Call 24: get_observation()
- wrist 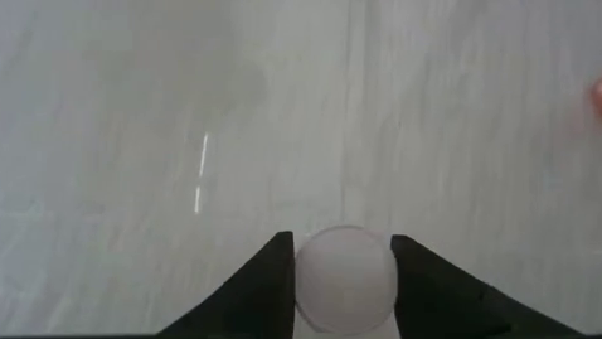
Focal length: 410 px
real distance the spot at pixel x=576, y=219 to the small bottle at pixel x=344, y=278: 0.137 m
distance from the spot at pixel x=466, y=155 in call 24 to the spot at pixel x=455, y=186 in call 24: 0.015 m
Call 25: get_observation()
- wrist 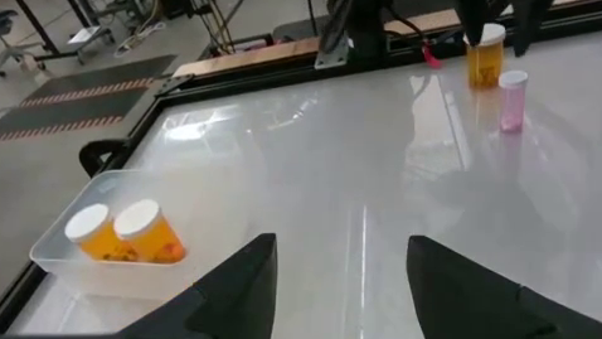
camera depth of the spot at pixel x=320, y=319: 0.337 m
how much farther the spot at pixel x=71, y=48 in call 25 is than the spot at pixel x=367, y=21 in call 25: 3.363 m
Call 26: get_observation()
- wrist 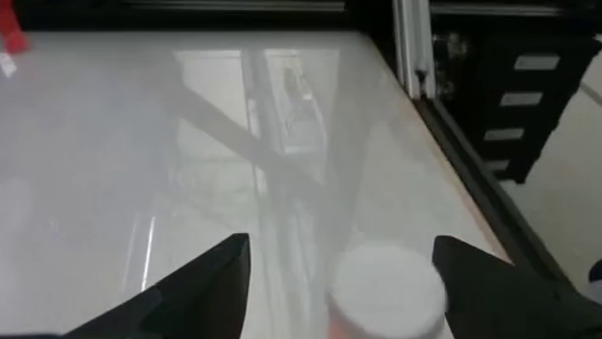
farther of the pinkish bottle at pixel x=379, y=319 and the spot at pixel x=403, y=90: the spot at pixel x=403, y=90
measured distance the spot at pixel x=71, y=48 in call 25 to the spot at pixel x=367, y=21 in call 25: 4.183 m
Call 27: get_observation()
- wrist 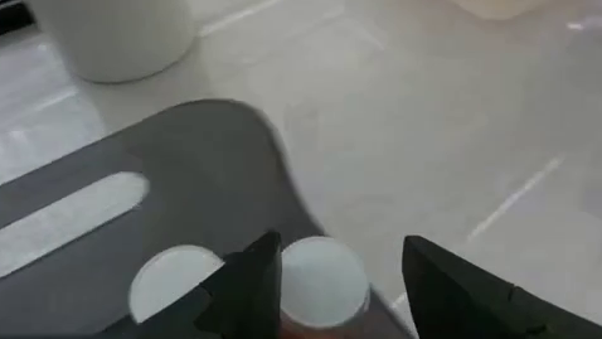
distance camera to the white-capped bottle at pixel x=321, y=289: 0.105 m
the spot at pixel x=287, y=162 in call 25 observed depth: 0.510 m
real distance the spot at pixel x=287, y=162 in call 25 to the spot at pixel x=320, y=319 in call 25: 0.221 m
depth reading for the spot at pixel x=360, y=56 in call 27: 0.293 m
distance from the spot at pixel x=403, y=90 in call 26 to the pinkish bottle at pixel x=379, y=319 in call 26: 0.245 m
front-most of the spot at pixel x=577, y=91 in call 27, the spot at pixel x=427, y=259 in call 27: the spot at pixel x=427, y=259 in call 27
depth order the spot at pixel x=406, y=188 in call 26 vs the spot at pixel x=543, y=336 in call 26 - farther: the spot at pixel x=406, y=188 in call 26
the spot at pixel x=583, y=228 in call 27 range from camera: 0.203 m
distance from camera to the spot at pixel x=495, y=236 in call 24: 0.169 m
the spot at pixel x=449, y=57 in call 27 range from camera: 0.289 m
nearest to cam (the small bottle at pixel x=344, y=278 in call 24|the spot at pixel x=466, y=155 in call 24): the small bottle at pixel x=344, y=278 in call 24
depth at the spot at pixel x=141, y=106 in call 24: 0.174 m
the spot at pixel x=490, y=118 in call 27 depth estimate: 0.251 m
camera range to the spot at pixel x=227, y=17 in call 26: 0.348 m
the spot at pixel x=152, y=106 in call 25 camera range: 0.715 m
